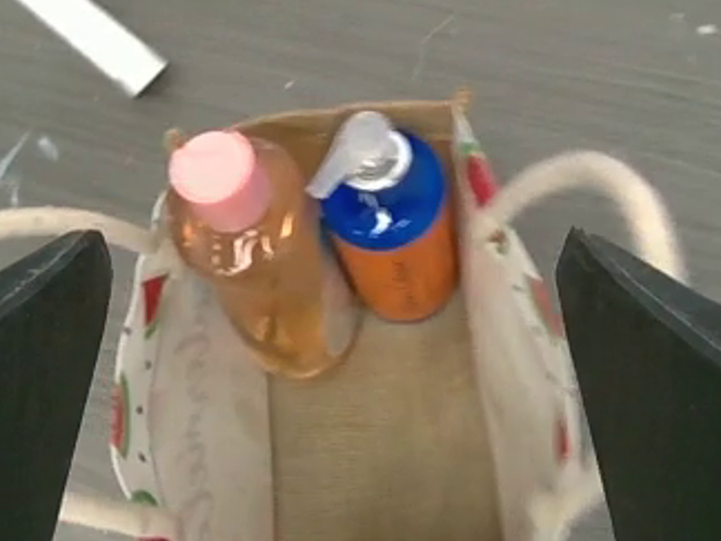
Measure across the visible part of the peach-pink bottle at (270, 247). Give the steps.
Real span ≈ 5.1 cm
Edge pixels: (208, 277), (319, 225)
Span in pixels = √((319 - 208)² + (277 - 225)²) = 123 px
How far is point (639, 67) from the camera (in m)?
0.531
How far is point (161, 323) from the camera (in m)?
0.371
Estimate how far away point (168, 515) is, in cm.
32.5
